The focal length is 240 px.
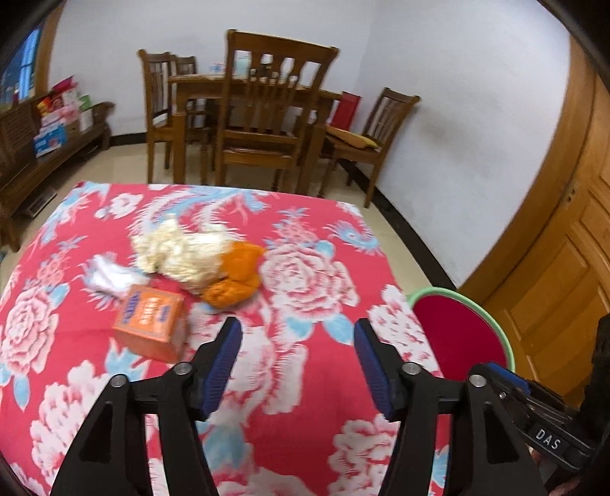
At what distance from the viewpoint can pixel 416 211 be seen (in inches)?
53.47

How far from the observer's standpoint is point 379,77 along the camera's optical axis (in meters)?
1.510

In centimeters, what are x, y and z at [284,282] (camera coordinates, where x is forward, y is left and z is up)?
(26.5, 1.7, -2.5)

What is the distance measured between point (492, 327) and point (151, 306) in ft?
1.654

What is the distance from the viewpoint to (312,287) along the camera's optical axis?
0.267 m

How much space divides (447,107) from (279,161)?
3.553 ft

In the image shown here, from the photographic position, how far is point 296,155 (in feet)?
3.243

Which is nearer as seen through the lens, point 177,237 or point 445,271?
point 177,237

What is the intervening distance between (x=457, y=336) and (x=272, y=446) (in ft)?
1.367

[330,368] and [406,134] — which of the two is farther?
[406,134]

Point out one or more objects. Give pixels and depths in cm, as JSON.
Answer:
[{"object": "orange carton", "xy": [150, 324], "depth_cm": 14.1}, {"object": "white crumpled wrapper", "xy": [105, 274], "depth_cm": 17.5}, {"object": "wooden chair", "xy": [270, 126], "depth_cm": 88.3}, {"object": "red flowered tablecloth", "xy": [305, 274], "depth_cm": 28.2}]

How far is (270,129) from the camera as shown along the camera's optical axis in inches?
35.28

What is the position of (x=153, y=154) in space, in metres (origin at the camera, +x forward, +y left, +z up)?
(1.131, 0.896, 0.653)

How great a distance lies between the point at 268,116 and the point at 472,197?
41.68 inches

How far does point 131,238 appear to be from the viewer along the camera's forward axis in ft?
0.821

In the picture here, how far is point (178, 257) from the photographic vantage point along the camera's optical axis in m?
0.185

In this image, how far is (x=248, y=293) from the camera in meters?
0.213

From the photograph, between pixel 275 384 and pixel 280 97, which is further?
pixel 280 97
